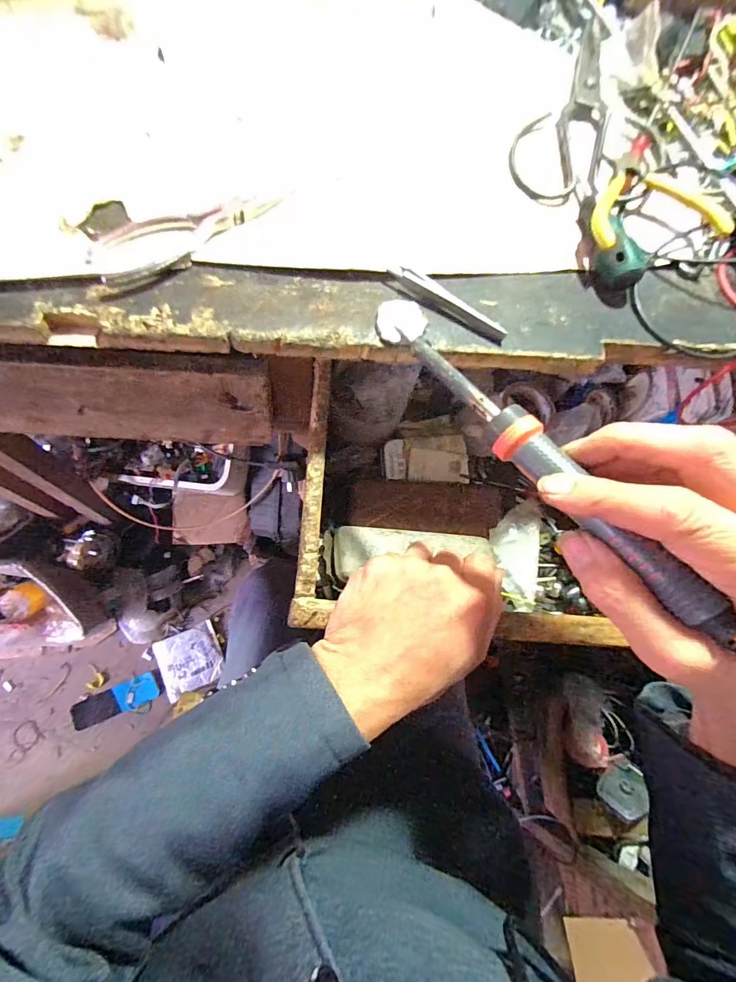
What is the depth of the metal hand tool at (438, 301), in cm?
27.6
